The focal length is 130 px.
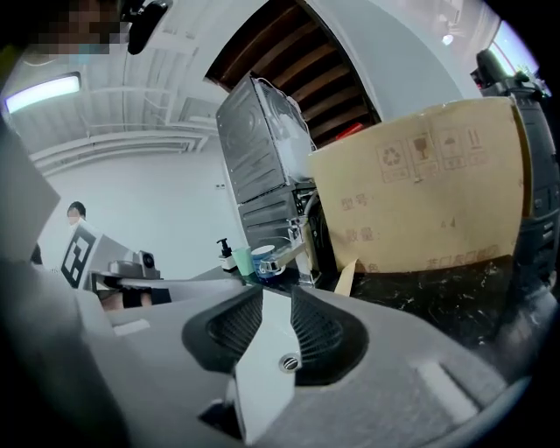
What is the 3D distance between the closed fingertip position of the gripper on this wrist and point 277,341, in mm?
167

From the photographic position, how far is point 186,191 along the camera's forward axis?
194.9 centimetres

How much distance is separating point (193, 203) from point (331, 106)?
2445mm

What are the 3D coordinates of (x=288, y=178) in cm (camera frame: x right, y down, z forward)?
(5.5, -22.5, 66.3)

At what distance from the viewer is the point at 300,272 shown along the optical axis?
31.4 cm

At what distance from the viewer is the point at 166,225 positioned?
1654 millimetres

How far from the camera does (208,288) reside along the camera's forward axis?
9.0 cm

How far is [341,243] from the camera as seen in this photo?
0.30 metres

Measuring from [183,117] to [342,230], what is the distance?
2.44 metres

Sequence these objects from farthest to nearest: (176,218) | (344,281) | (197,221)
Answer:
(197,221) → (176,218) → (344,281)

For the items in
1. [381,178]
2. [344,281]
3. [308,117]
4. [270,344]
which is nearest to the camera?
[270,344]

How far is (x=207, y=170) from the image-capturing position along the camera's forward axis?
226.4 centimetres

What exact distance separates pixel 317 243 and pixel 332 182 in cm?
49.3

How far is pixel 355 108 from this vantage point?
3.932 feet

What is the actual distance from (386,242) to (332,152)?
8.66 inches

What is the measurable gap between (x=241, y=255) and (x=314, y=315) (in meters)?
0.41

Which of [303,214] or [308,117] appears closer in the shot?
[303,214]

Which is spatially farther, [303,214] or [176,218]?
[176,218]

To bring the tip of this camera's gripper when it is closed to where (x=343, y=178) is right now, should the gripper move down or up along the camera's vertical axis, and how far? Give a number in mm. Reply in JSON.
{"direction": "up", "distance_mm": 140}

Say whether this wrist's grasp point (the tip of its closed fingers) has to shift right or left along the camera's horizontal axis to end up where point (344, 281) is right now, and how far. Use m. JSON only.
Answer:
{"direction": "right", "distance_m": 0.143}

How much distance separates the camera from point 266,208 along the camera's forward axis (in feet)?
2.55

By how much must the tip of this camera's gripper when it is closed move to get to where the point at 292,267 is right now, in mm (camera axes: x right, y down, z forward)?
(53, 87, 283)

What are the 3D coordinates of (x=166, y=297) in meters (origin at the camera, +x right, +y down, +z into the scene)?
(-0.081, 0.055, 0.072)

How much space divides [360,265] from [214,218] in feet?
7.81

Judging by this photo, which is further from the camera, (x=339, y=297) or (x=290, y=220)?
(x=290, y=220)

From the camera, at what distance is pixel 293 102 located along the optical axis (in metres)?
0.89

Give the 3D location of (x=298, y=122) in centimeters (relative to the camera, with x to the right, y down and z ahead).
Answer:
(14.9, -70.5, 80.4)
